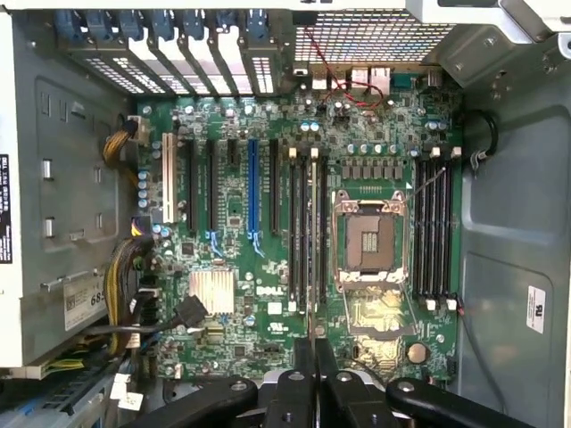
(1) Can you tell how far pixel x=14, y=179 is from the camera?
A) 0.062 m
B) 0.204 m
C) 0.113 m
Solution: B
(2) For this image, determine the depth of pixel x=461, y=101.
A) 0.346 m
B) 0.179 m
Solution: A
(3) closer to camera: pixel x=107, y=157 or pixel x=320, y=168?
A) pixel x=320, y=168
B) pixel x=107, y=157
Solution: B
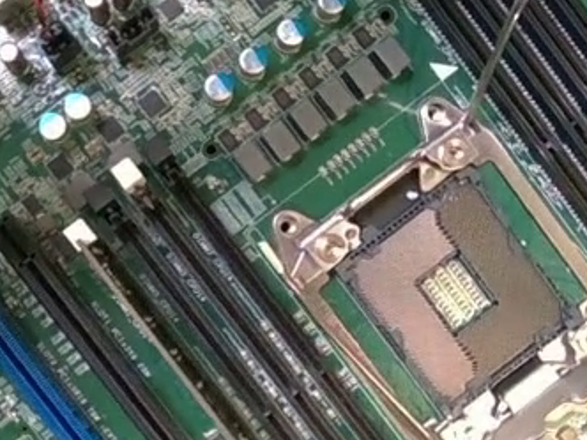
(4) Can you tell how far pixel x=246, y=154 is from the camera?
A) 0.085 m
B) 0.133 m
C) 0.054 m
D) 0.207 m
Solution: D
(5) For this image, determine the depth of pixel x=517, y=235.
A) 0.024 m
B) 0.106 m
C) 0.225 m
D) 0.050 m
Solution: C
